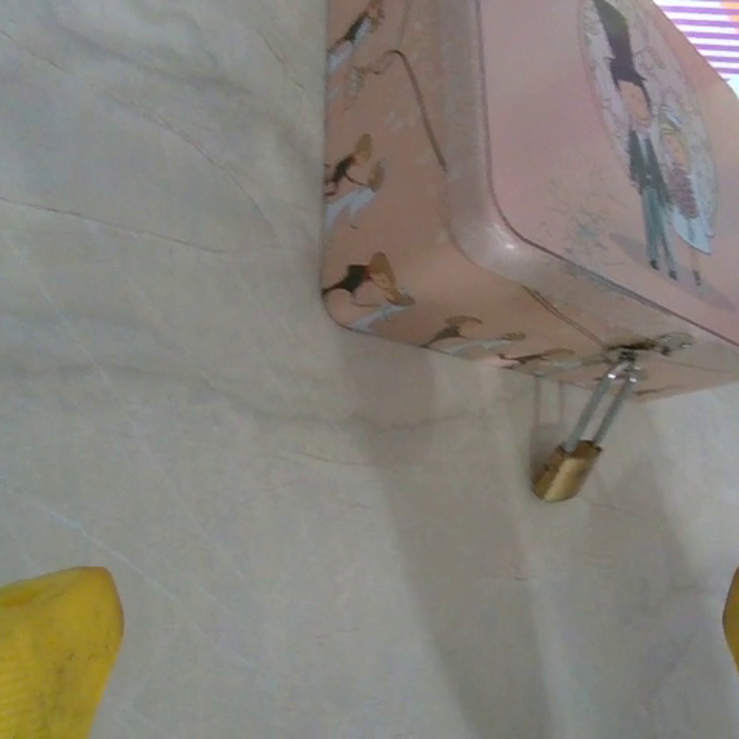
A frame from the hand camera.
remaining fingertip advance to the small brass padlock, in cm? Number only. Answer: 15.4
Relative move from jaws to the pink tin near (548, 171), in cm? Number only. Count right and up and forward as positive. Answer: (4.1, 4.6, 13.0)
Is the small brass padlock to the gripper's left or to its right? Answer: right
